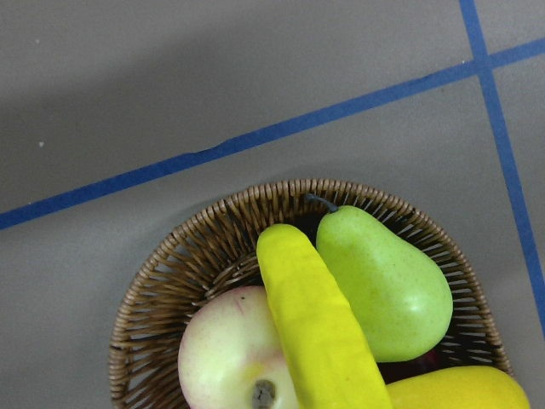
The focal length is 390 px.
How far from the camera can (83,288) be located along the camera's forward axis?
10.37 inches

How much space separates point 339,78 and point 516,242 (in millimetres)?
171

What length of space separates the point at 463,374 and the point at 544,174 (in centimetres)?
15.5

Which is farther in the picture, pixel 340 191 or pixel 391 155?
pixel 391 155

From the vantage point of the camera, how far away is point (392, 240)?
0.691ft

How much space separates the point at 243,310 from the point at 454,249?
0.430ft

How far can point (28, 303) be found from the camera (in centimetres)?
26.2

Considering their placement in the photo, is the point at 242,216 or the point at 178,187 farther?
the point at 178,187

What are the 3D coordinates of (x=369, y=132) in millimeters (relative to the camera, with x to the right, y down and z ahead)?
(64, -47, 262)

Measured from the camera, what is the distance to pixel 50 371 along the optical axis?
0.269 meters

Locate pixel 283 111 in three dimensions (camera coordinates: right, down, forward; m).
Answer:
(0.007, -0.060, 0.258)

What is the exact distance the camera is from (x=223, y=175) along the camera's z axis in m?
0.260

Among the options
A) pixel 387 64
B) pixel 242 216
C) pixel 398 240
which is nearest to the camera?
pixel 398 240

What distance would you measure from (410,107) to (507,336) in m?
0.181

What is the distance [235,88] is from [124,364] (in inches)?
7.13

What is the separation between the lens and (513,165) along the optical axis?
27.1 cm

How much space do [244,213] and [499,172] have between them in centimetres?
17.9

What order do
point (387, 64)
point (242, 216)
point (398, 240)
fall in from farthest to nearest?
1. point (387, 64)
2. point (242, 216)
3. point (398, 240)

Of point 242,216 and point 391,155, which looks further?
point 391,155

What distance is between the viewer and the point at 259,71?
0.833 ft

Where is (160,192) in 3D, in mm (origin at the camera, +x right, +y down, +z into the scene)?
(-74, -7, 259)

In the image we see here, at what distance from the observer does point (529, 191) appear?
0.899 ft

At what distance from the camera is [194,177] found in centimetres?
25.9
